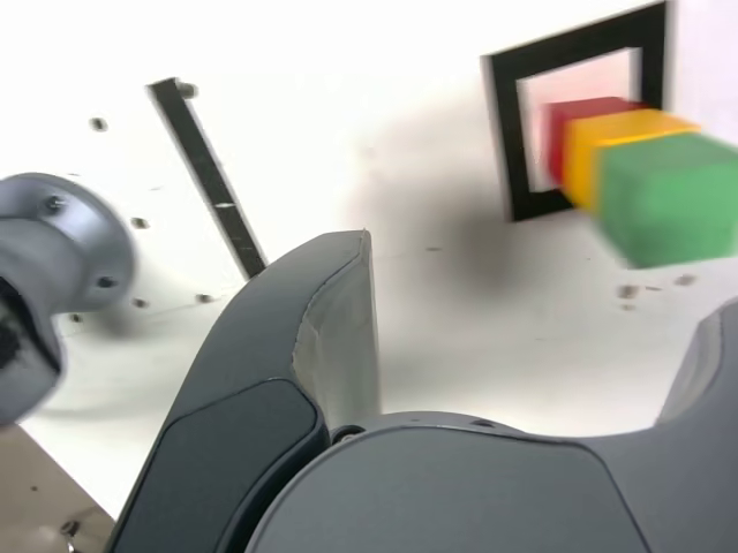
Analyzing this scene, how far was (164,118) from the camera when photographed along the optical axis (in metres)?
0.271

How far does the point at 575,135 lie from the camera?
0.223 m

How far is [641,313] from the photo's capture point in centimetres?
33.5

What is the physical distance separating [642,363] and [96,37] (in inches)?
17.31

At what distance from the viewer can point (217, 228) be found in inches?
12.15

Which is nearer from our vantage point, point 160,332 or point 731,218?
point 731,218

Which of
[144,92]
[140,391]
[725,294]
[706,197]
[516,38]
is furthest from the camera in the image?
[140,391]

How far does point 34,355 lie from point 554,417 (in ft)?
1.284

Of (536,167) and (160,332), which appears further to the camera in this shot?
(160,332)

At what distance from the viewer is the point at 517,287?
326mm

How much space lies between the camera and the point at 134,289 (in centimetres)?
33.7

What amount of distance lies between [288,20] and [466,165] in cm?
13.1

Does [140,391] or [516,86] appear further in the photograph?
[140,391]

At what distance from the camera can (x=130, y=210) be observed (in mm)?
303

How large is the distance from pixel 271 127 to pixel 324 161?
38 mm

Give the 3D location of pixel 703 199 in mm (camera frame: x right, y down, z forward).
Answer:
(125, -29, 165)

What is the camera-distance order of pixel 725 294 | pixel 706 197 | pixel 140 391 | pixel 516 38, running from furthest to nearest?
pixel 140 391 → pixel 725 294 → pixel 516 38 → pixel 706 197

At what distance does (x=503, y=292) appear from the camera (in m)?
0.329

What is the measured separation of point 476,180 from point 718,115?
0.142 m

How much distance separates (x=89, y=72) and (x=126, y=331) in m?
0.193

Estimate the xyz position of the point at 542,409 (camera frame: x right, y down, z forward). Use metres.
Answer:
(0.154, 0.116, 0.391)

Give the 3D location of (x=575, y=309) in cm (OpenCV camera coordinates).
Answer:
(15.7, 2.4, 33.5)

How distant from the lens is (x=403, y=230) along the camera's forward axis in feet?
1.003
